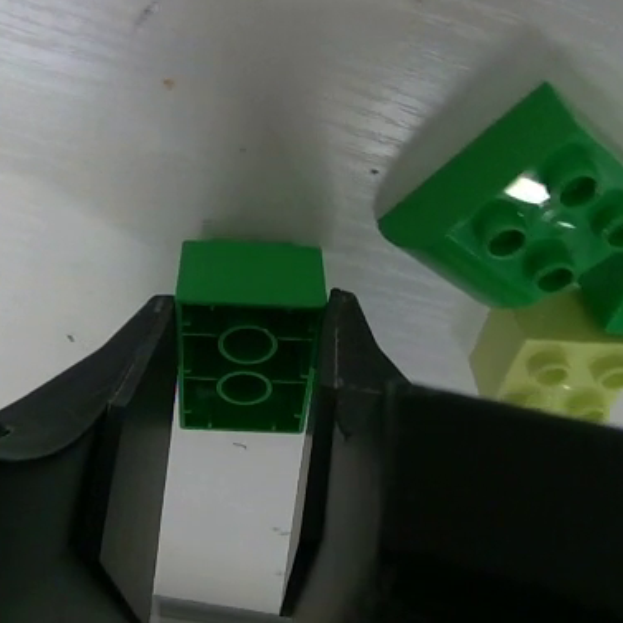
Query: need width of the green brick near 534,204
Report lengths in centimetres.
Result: 4.0cm.
